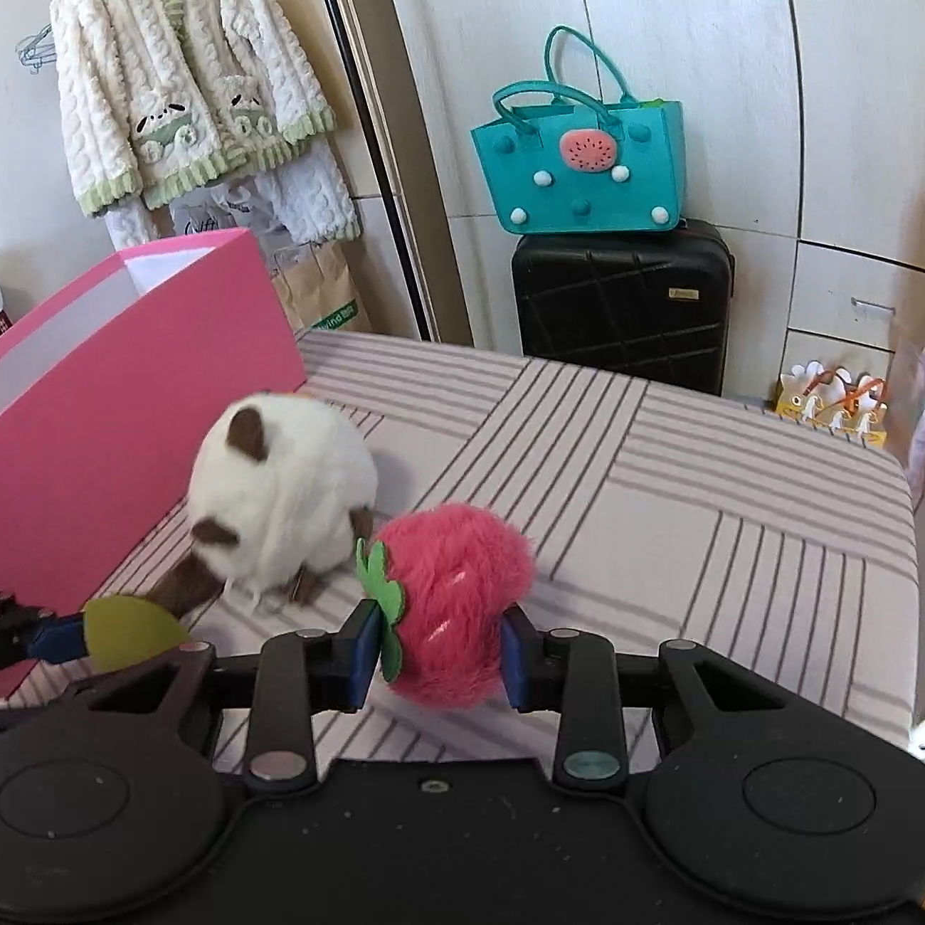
> Would the pink strawberry plush at (442, 573) make it through a 0.68 inches-wide passage? Answer yes or no.
No
> Which sits closer to the camera, the teal bag or the pink strawberry plush at (442, 573), in this frame?
The pink strawberry plush
> From the camera's point of view, which is nearer: the black suitcase or the white plush at (289, 505)?
The white plush
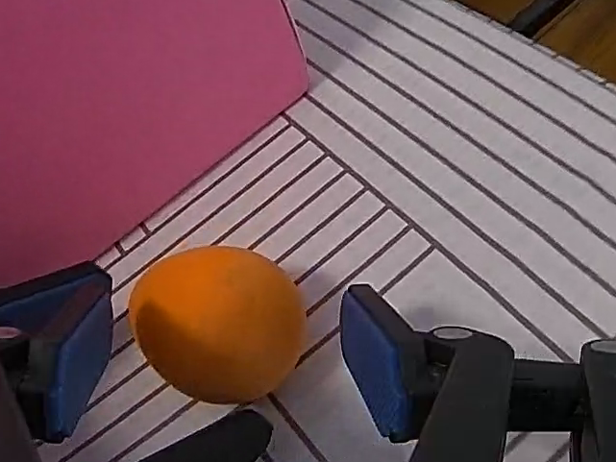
> Would the orange soft ball make it through a 0.83 inches-wide passage? Answer yes or no.
No
> Which sits closer to the camera, the orange soft ball or the pink box, in this frame?
The orange soft ball
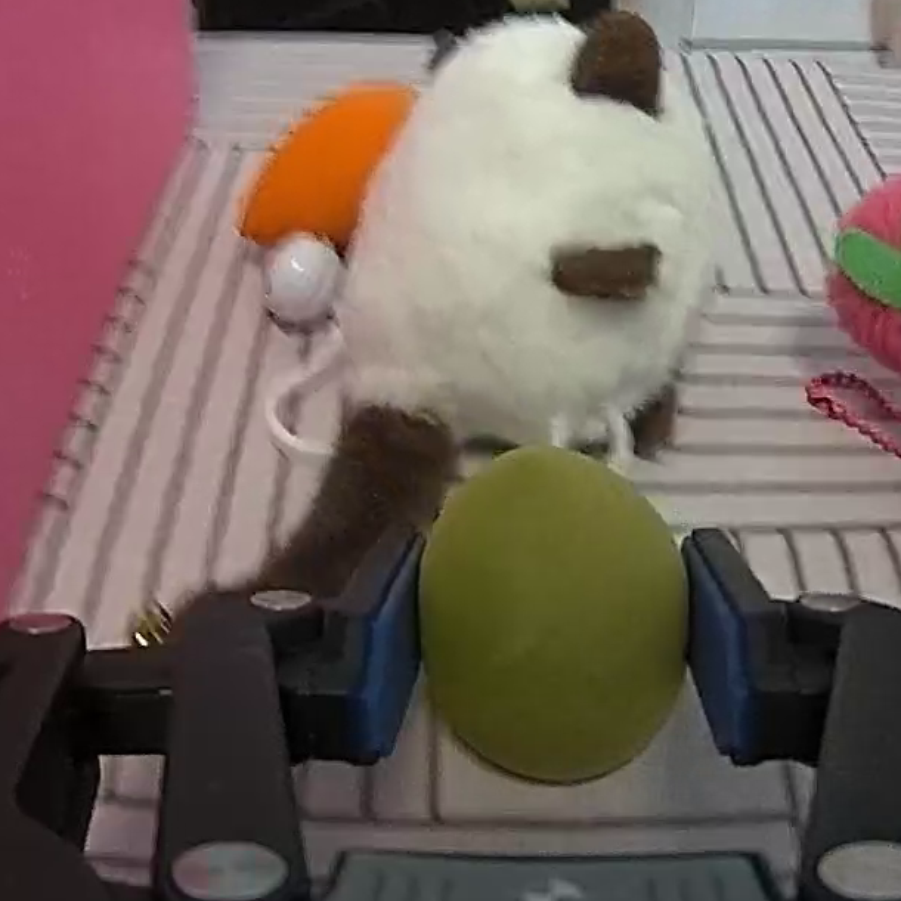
> Would the white fluffy plush at (510, 169) make it through a 1 inch-wide passage? Answer yes or no.
No
> Which sits closer to the camera, the white fluffy plush at (510, 169) or the olive-green round soft toy, in this frame?
The olive-green round soft toy
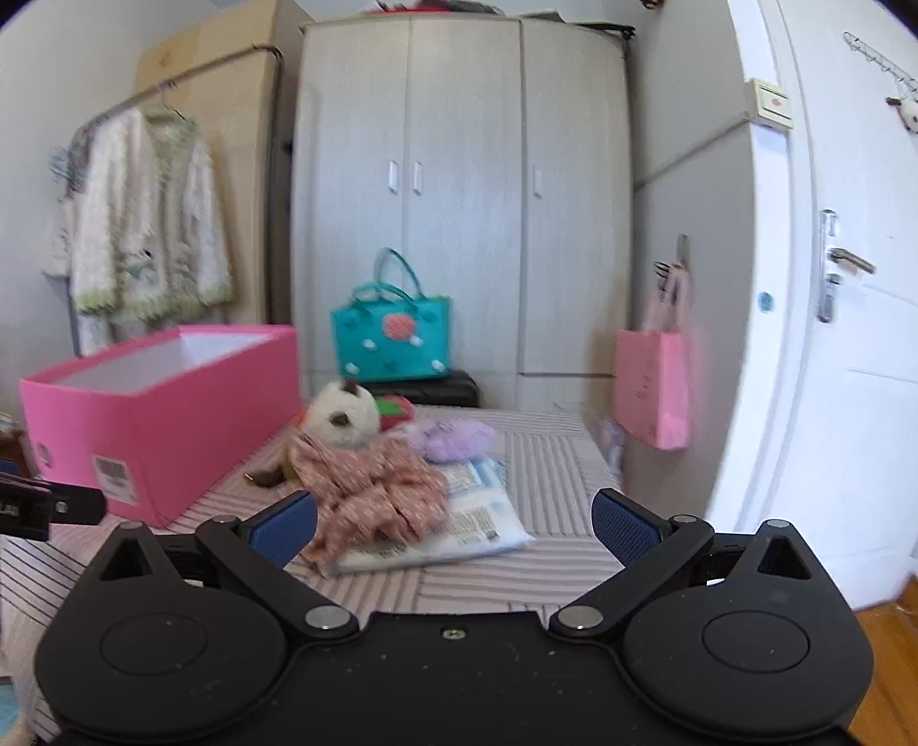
> Which sits closer to the camera, the pink box at (148, 420) or the pink paper bag at (652, 361), in this frame?
The pink box
